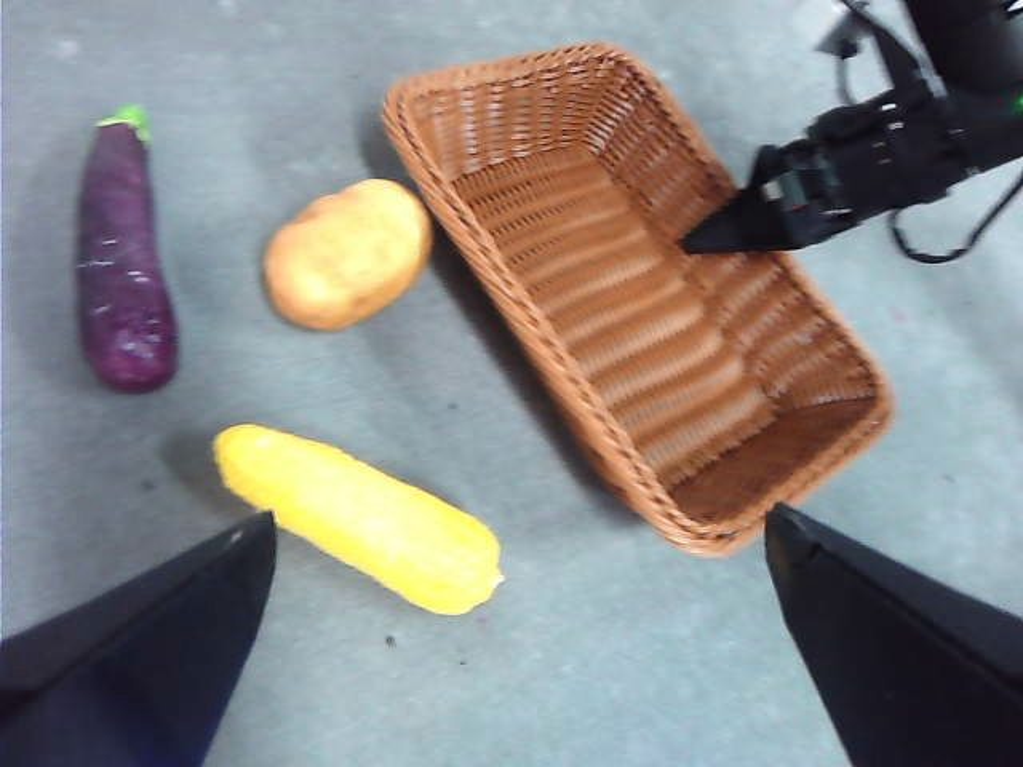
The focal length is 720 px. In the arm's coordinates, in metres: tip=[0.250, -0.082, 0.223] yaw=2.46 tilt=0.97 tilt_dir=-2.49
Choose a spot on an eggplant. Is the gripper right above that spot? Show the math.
Eggplant: at (123, 254)
Where the gripper would land: (357, 714)
Offset right in the image ≈ -0.130 m
Offset up in the image ≈ 0.176 m
Image right, in the arm's axes = (cos(yaw), sin(yaw)) = (cos(2.46), sin(2.46)) = (-0.777, 0.630)
Image up, in the arm's axes = (-sin(yaw), cos(yaw)) = (-0.630, -0.777)
Move = offset right × image right + offset up × image up = -0.130 × (-0.777, 0.630) + 0.176 × (-0.630, -0.777) = (-0.010, -0.219) m
Goal = tip + move = (0.250, -0.082) + (-0.010, -0.219) = (0.240, -0.301) m
Length of the move = √((-0.010)² + (-0.219)²) = 0.219 m
Lined up (within 0.02 m)? 0.219 ≥ 0.02, so no
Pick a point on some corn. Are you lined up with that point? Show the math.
Corn: at (358, 518)
Where the gripper would land: (357, 714)
Offset right in the image ≈ -0.013 m
Offset up in the image ≈ 0.069 m
Image right, in the arm's axes = (cos(yaw), sin(yaw)) = (cos(2.46), sin(2.46)) = (-0.777, 0.630)
Image up, in the arm's axes = (-sin(yaw), cos(yaw)) = (-0.630, -0.777)
Move = offset right × image right + offset up × image up = -0.013 × (-0.777, 0.630) + 0.069 × (-0.630, -0.777) = (-0.033, -0.062) m
Goal = tip + move = (0.250, -0.082) + (-0.033, -0.062) = (0.217, -0.144) m
Length of the move = √((-0.033)² + (-0.062)²) = 0.070 m
Lined up (within 0.02 m)? 0.070 ≥ 0.02, so no
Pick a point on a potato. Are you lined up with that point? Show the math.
Potato: at (346, 251)
Where the gripper would land: (357, 714)
Offset right in the image ≈ -0.037 m
Offset up in the image ≈ 0.193 m
Image right, in the arm's axes = (cos(yaw), sin(yaw)) = (cos(2.46), sin(2.46)) = (-0.777, 0.630)
Image up, in the arm's axes = (-sin(yaw), cos(yaw)) = (-0.630, -0.777)
Move = offset right × image right + offset up × image up = -0.037 × (-0.777, 0.630) + 0.193 × (-0.630, -0.777) = (-0.093, -0.173) m
Goal = tip + move = (0.250, -0.082) + (-0.093, -0.173) = (0.157, -0.255) m
Length of the move = √((-0.093)² + (-0.173)²) = 0.196 m
Lined up (within 0.02 m)? 0.196 ≥ 0.02, so no
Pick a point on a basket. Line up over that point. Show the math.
Basket: at (640, 288)
Where the gripper would land: (357, 714)
Offset right in the image ≈ 0.150 m
Offset up in the image ≈ 0.258 m
Image right, in the arm's axes = (cos(yaw), sin(yaw)) = (cos(2.46), sin(2.46)) = (-0.777, 0.630)
Image up, in the arm's axes = (-sin(yaw), cos(yaw)) = (-0.630, -0.777)
Move = offset right × image right + offset up × image up = 0.150 × (-0.777, 0.630) + 0.258 × (-0.630, -0.777) = (-0.279, -0.106) m
Goal = tip + move = (0.250, -0.082) + (-0.279, -0.106) = (-0.029, -0.188) m
Length of the move = √((-0.279)² + (-0.106)²) = 0.298 m
Lined up already (within 0.02 m)? 0.298 ≥ 0.02, so no
